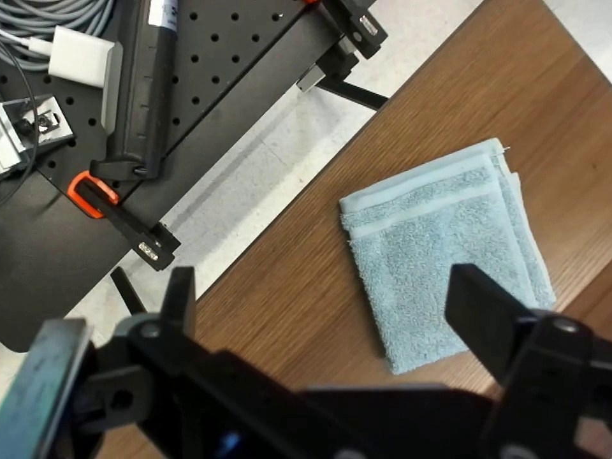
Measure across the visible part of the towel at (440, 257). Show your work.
Real size ~ 18.2 cm
Endpoints: (364, 285), (529, 226)
Size in pixels = sqrt((529 - 364)**2 + (285 - 226)**2) = 175 px
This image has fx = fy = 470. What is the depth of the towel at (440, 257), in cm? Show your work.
Depth = focal length * real size / size in pixels = 470 * 18.2 / 175 = 48.9 cm
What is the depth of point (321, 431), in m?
0.074
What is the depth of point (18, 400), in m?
0.087
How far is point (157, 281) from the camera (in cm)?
113.0
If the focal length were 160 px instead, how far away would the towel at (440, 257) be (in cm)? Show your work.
Depth = focal length * real size / size in pixels = 160 * 18.2 / 175 = 16.6 cm
